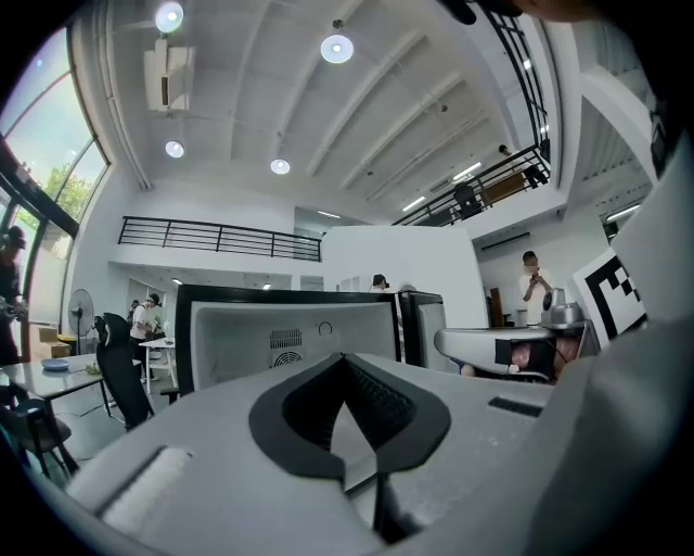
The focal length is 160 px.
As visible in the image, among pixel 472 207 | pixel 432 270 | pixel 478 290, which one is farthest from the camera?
pixel 472 207

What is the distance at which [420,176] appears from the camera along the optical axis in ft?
17.031

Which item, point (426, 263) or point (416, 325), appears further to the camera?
point (426, 263)

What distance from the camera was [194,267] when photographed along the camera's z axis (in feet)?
9.643

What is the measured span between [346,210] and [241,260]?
387.3 centimetres

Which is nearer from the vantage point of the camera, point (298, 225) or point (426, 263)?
point (426, 263)

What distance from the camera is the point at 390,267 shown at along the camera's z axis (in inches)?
109.49

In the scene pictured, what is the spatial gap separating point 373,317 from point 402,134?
5518 mm

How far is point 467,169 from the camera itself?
14.325ft

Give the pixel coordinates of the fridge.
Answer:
(286,338)

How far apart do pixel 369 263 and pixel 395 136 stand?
3.720 m

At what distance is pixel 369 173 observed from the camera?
5.028m

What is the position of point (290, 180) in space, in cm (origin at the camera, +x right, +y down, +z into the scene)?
(-182.5, -306.9, 467.8)

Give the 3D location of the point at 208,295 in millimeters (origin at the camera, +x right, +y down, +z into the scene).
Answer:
(-184, 26, 180)

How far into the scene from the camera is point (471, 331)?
10.8 centimetres

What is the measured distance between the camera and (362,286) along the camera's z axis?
329.0 centimetres

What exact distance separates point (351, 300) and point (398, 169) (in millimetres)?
6130

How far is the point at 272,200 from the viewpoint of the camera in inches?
169.51
